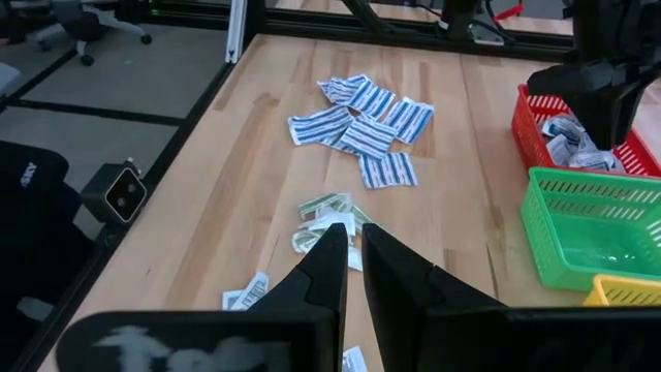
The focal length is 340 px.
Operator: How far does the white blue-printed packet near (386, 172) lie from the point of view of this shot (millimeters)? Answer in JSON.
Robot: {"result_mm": 399}
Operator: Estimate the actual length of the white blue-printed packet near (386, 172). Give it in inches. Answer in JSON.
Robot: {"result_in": 2.5}
